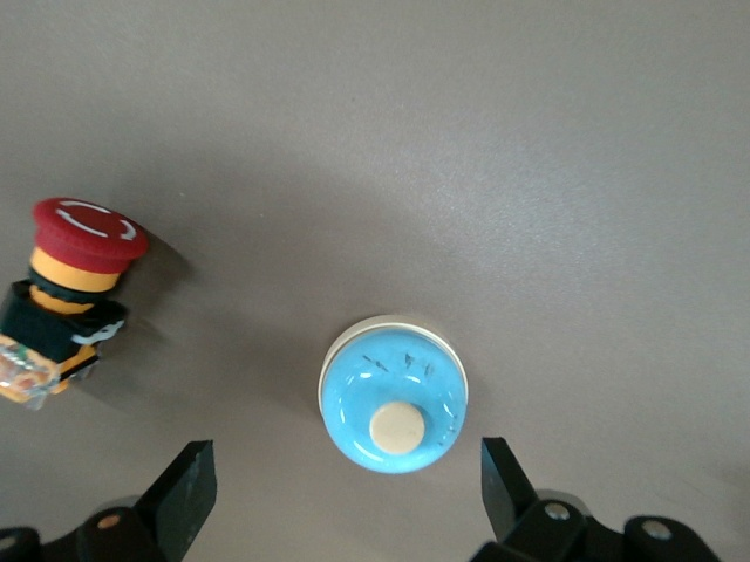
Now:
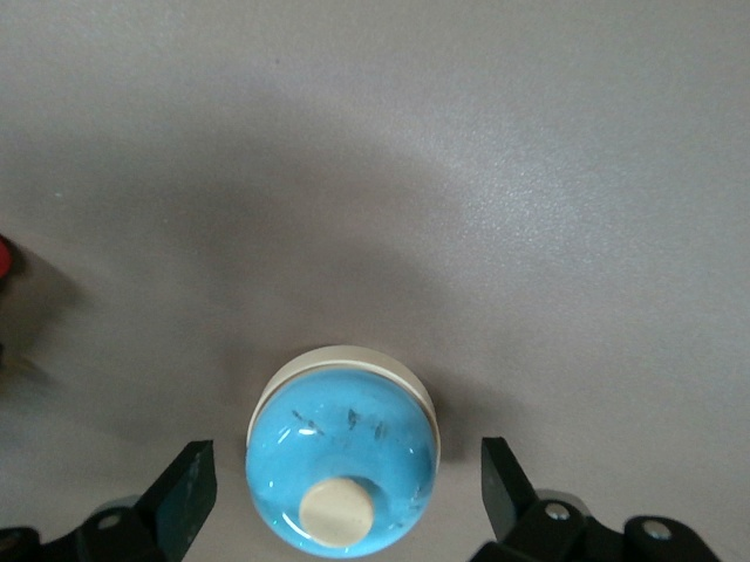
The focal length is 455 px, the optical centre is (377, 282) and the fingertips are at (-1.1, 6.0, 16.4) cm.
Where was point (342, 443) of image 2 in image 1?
[401, 378]
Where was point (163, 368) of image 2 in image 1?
[251, 331]
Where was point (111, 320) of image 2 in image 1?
[214, 292]
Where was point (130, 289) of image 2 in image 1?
[230, 268]
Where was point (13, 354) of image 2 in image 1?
[135, 316]
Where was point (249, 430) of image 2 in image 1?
[320, 378]
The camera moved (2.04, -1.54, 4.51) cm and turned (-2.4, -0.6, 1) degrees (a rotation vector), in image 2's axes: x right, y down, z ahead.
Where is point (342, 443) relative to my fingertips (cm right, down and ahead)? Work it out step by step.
In image 1: (401, 378)
Lens distortion: small
With the camera's turn undone = (401, 378) rotated by (2.4, 0.6, -1) degrees = (407, 358)
Shift in y = 358 − 443 = -85 px
Pixels from centre = 358 − 282 = 76 px
Depth = (focal length × move down − pixels from centre × move ahead) ÷ shift = (455 × (-1.54) − 76 × 4.51) ÷ (-85) = (-700.7 − 342.76) ÷ (-85) = -1043.46 ÷ (-85) = 12.3 cm
Right of the camera = (x − centre x) × depth ÷ focal length = (342 − 377) × 12.3 ÷ 455 = -0.9 cm
Down from the camera = (y − centre y) × depth ÷ focal length = (443 − 282) × 12.3 ÷ 455 = 4.4 cm
Offset = (right, down, depth) − fingertips = (-0.9, 4.4, 12.3) − (-1.1, 6.0, 16.4) = (0.2, -1.6, -4.1) cm
Between the fingers? no
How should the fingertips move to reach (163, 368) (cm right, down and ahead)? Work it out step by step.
In image 1: (251, 331)
Lens distortion: small
With the camera's turn undone = (251, 331) rotated by (2.4, 0.6, -1) degrees = (257, 314)
Shift in x = 257 − 163 = 94 px
Pixels from centre = 257 − 377 = -120 px
Depth = (focal length × move right − pixels from centre × move ahead) ÷ shift = (455 × 2.04 − (-120) × 4.51) ÷ 94 = (928.2 − (-541.2)) ÷ 94 = 1469.4 ÷ 94 = 15.6 cm
Right of the camera = (x − centre x) × depth ÷ focal length = (163 − 377) × 15.6 ÷ 455 = -7.3 cm
Down from the camera = (y − centre y) × depth ÷ focal length = (368 − 282) × 15.6 ÷ 455 = 2.9 cm
Offset = (right, down, depth) − fingertips = (-7.3, 2.9, 15.6) − (-1.1, 6.0, 16.4) = (-6.2, -3.1, -0.8) cm
Between the fingers? no
